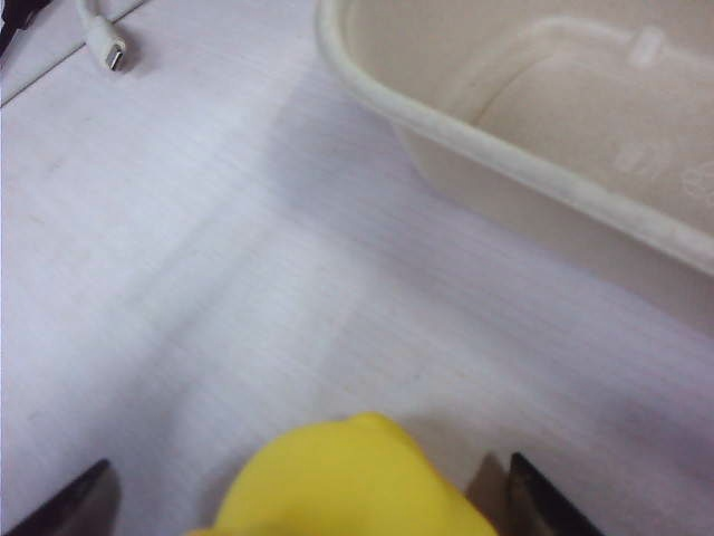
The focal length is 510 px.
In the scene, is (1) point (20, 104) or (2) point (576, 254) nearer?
(2) point (576, 254)

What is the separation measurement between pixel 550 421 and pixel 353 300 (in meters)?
0.053

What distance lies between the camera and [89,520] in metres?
0.080

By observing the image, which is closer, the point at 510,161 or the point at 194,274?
the point at 510,161

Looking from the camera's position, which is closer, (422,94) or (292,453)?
(292,453)

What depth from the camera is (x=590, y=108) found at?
0.141 metres

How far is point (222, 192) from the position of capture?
15.5 centimetres

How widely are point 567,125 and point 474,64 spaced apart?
3.3 cm

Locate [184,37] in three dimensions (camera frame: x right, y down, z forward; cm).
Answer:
(-6.9, -8.8, 19.6)

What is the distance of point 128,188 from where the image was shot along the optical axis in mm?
163

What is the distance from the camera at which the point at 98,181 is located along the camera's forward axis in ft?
0.547

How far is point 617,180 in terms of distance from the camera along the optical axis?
0.128 metres

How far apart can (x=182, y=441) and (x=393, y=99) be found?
91 mm

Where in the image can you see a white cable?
[111,46]

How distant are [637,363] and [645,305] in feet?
0.046

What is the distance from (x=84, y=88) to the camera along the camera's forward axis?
0.192m

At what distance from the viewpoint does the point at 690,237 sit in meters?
0.069

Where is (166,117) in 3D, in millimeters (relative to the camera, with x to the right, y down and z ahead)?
(-68, -51, 176)
